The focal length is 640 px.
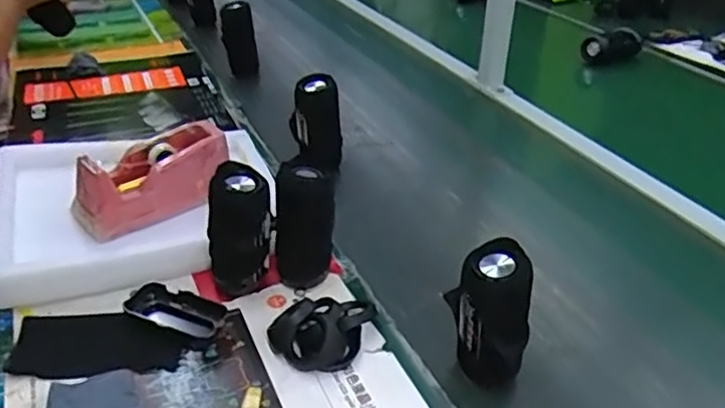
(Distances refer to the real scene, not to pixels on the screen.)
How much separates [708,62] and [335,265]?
1.27 metres

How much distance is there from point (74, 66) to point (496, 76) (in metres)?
0.90

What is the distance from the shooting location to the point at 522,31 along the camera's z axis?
6.541ft

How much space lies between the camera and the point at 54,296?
72.1 cm

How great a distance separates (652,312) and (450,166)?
486mm

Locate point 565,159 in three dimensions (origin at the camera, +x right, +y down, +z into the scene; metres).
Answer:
(0.423, -0.093, 1.324)

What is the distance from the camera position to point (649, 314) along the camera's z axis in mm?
1133

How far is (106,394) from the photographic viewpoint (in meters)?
0.61

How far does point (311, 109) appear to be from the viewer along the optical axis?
97.3cm

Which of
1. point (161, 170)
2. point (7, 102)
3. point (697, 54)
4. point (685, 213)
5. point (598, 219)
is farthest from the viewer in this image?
point (697, 54)

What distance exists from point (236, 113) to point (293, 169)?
554 millimetres

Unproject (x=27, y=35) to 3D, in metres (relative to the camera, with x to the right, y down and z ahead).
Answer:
(-0.792, -0.398, 1.506)

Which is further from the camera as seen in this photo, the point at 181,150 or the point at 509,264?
the point at 181,150

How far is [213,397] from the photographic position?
62.5 centimetres

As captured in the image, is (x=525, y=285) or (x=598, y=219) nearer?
(x=525, y=285)

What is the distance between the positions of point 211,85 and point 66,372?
780mm

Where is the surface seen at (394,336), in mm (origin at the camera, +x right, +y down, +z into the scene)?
(34, 141, 681)

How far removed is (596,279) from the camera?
3.797 feet

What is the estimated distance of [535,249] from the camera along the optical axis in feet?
3.93

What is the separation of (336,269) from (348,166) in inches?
12.78

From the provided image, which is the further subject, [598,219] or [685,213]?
[598,219]

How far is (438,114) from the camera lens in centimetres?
135.7

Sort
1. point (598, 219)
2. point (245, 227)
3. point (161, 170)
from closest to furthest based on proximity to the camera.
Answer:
point (245, 227) < point (161, 170) < point (598, 219)
